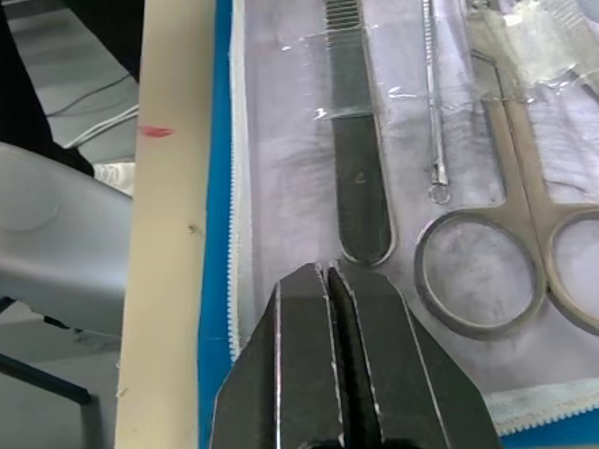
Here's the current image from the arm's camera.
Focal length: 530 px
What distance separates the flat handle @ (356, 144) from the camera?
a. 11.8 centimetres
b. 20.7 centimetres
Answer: a
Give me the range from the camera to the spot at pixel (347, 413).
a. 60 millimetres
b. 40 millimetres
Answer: a
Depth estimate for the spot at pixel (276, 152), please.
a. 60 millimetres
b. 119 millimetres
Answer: b
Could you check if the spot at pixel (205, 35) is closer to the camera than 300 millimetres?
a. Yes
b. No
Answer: a
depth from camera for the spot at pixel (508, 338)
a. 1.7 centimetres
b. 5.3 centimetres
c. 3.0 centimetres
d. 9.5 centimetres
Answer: d
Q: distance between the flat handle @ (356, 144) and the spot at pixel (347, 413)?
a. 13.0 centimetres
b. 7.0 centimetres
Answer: b
